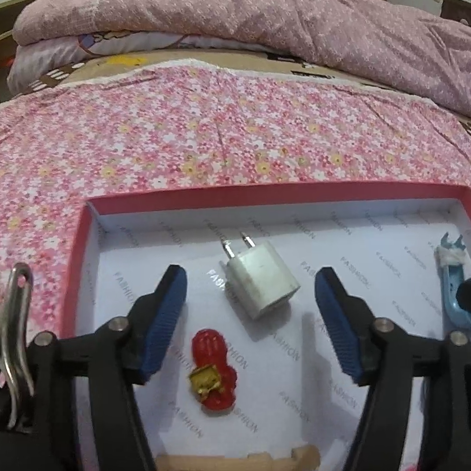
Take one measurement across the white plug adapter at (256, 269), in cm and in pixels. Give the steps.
True size ≈ 2.9 cm
Edges: (230, 288), (278, 255)
Size in pixels = sqrt((278 - 230)^2 + (288 - 255)^2) = 58 px
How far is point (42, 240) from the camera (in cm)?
13.9
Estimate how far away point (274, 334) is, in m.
0.127
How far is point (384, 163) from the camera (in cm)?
24.2
